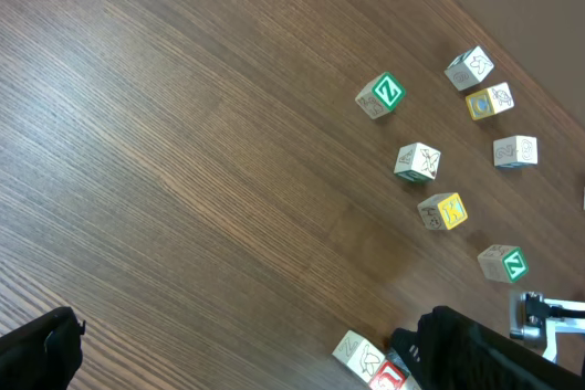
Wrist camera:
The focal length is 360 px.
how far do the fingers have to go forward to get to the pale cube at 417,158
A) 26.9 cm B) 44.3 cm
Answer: A) 26.9 cm
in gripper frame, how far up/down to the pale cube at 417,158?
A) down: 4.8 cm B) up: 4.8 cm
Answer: A) down: 4.8 cm
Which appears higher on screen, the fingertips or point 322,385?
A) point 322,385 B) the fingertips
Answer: B) the fingertips
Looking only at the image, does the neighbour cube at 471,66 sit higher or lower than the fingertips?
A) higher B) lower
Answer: A) higher
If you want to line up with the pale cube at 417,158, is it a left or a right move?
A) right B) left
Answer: A) right
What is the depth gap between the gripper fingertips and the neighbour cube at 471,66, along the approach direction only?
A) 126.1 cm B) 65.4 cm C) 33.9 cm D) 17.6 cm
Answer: C) 33.9 cm
